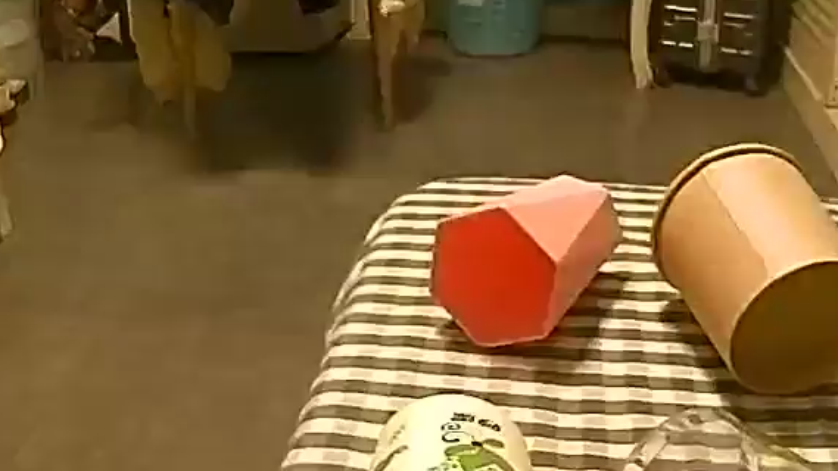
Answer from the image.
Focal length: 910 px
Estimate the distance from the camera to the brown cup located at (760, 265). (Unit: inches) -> About 14.4 in.
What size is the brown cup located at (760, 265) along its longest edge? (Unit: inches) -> 4.6 in end to end.
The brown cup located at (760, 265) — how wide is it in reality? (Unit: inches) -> Probably around 2.9 in.
